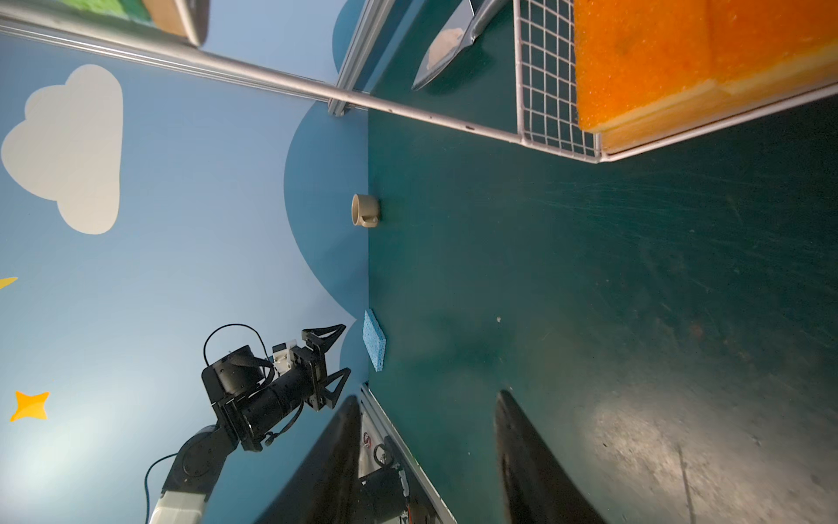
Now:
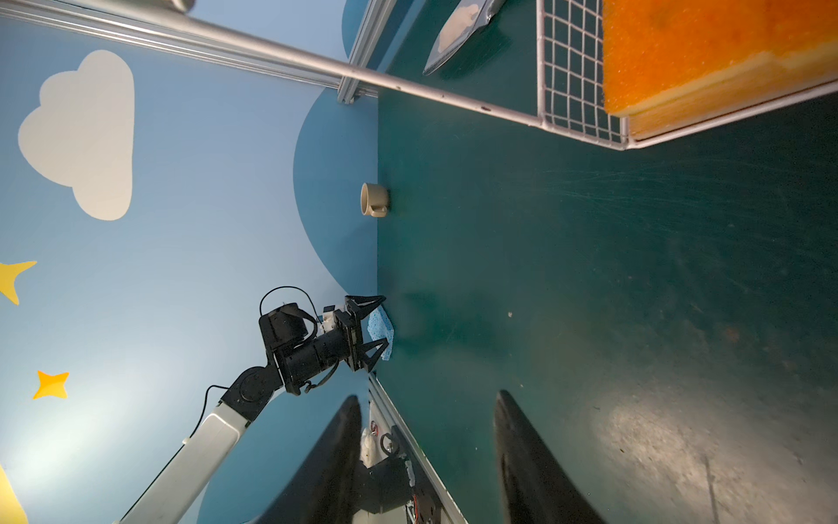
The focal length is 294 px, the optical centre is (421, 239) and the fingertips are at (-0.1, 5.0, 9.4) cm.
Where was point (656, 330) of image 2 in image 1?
[631, 328]
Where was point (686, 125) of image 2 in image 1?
[650, 141]
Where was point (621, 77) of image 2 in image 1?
[592, 98]
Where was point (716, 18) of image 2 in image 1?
[670, 49]
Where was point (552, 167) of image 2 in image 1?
[535, 178]
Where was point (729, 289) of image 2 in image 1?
[693, 289]
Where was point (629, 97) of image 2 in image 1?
[600, 116]
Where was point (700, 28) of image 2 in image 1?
[657, 57]
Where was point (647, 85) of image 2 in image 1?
[614, 105]
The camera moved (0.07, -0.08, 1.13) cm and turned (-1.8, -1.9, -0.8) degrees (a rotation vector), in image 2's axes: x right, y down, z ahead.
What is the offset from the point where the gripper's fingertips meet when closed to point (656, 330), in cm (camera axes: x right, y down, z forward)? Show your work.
In image 1: (631, 328)
Lens distortion: small
Without the rotation = (631, 328) rotated by (1.8, 1.9, 0.8) degrees = (643, 323)
Parallax in x = 643 − 656 = -13 px
Pixels from centre = 643 − 421 = 222 px
Depth = (focal length × move right − pixels from centre × move ahead) ÷ parallax = (294 × 0.07 − 222 × 1.13) ÷ (-13) = (20.58 − 250.86) ÷ (-13) = -230.28 ÷ (-13) = 17.7 cm
Right of the camera ≈ 14.1 cm
Down from the camera ≈ 5.2 cm
From the fingertips = (right, down, depth) − fingertips = (14.1, 5.2, 17.7) − (-0.1, 5.0, 9.4) = (14.2, 0.2, 8.3) cm
Would closing now pinch that exact spot? no
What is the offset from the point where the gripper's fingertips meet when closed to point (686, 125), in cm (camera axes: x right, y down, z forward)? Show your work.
In image 1: (650, 141)
Lens distortion: small
Without the rotation = (650, 141) rotated by (1.8, 1.9, 0.8) degrees = (670, 131)
Parallax in x = 670 − 686 = -16 px
Pixels from centre = 670 − 421 = 249 px
Depth = (focal length × move right − pixels from centre × move ahead) ÷ parallax = (294 × 0.07 − 249 × 1.13) ÷ (-16) = (20.58 − 281.37) ÷ (-16) = -260.79 ÷ (-16) = 16.3 cm
Right of the camera ≈ 14.7 cm
Down from the camera ≈ -5.9 cm
From the fingertips = (right, down, depth) − fingertips = (14.7, -5.9, 16.3) − (-0.1, 5.0, 9.4) = (14.8, -10.9, 6.9) cm
Would closing now pinch that exact spot? no
